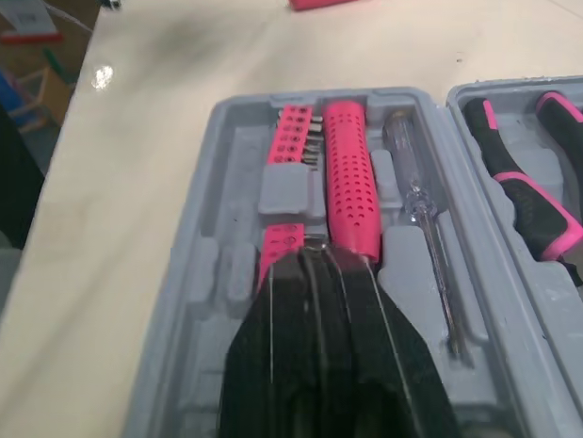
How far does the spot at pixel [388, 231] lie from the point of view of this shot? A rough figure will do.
Roughly 15 centimetres.
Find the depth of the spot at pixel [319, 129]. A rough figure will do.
Roughly 20 centimetres.
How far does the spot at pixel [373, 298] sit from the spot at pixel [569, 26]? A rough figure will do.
Roughly 33 centimetres.
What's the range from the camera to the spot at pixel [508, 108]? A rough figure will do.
Roughly 20 centimetres.
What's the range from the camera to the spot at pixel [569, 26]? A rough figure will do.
Roughly 28 centimetres.
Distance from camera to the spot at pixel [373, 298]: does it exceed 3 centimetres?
Yes.
